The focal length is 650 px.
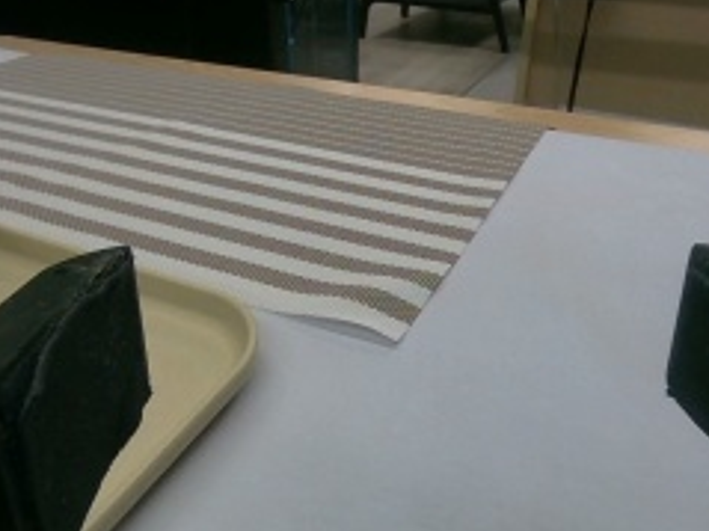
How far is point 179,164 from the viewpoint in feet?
1.204

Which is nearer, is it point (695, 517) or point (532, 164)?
point (695, 517)

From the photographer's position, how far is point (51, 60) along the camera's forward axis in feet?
1.834

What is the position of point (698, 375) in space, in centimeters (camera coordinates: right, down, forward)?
(5.1, 1.6, 9.3)

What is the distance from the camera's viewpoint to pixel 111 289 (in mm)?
90

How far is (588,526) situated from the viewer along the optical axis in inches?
6.62

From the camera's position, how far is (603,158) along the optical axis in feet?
1.225

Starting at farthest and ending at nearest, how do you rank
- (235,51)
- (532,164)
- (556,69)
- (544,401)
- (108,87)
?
(235,51) > (556,69) > (108,87) > (532,164) > (544,401)

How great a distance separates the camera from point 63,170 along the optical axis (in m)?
0.362

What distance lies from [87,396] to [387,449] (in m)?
0.124

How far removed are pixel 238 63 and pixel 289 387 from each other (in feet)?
5.030

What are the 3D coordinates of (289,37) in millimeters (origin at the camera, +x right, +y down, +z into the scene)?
(-171, -601, 1725)

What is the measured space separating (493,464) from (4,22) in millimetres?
1181

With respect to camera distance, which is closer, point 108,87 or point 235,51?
point 108,87

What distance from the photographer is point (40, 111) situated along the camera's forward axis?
1.472ft

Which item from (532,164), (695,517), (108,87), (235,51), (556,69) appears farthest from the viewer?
(235,51)

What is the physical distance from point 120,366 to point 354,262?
0.191 metres

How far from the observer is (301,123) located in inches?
16.72

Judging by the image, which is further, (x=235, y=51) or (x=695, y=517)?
(x=235, y=51)

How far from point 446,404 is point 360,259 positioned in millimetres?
92

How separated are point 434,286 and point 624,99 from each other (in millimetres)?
1379

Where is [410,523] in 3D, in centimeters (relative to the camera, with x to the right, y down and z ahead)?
(1.5, 6.9, 16.9)

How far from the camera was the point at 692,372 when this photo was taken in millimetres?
95
